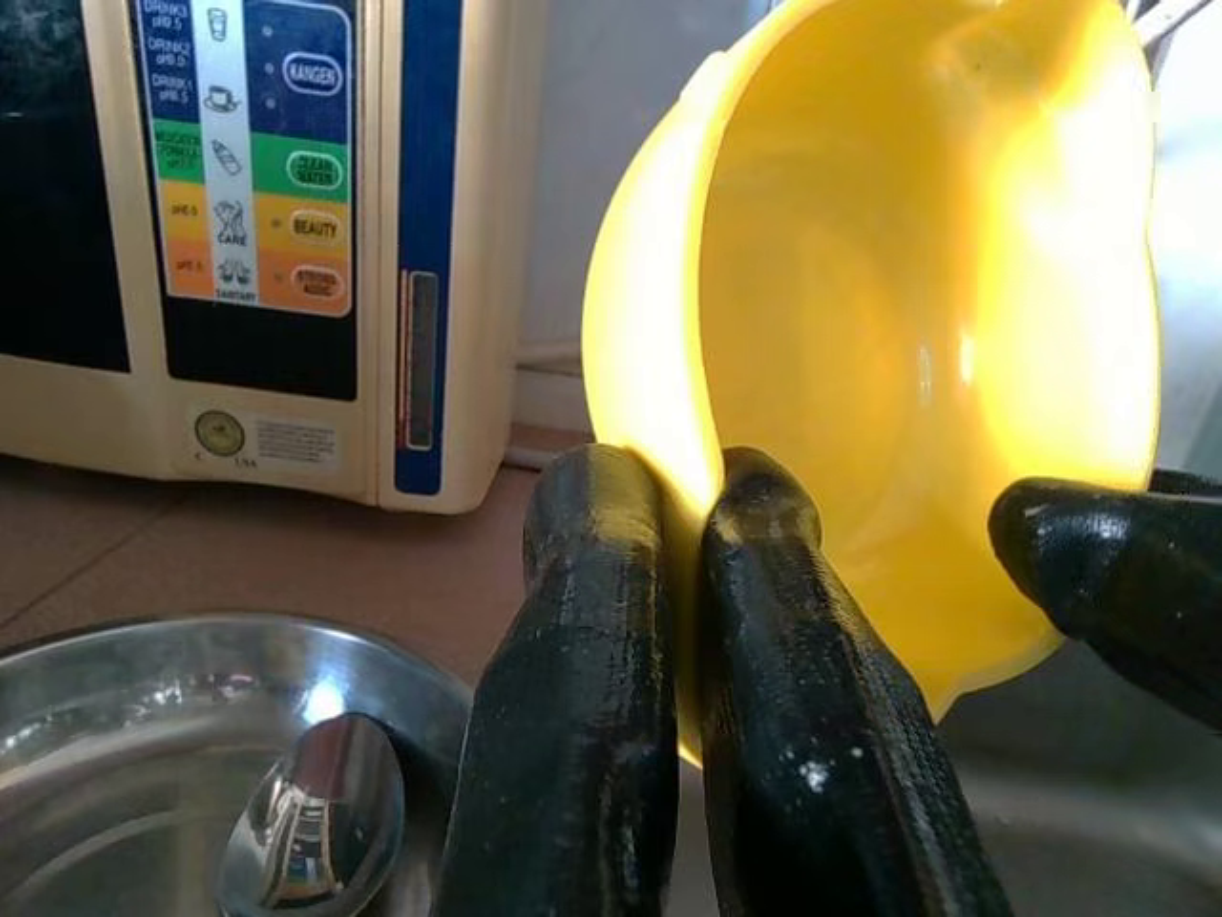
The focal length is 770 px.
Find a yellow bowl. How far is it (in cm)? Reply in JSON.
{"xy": [871, 262], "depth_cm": 17.7}
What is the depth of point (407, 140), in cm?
25.9
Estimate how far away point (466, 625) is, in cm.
28.4
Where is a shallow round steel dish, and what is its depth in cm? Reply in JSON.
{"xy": [142, 730], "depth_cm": 19.8}
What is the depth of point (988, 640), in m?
0.14
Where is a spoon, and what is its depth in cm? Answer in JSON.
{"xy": [316, 839], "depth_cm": 17.7}
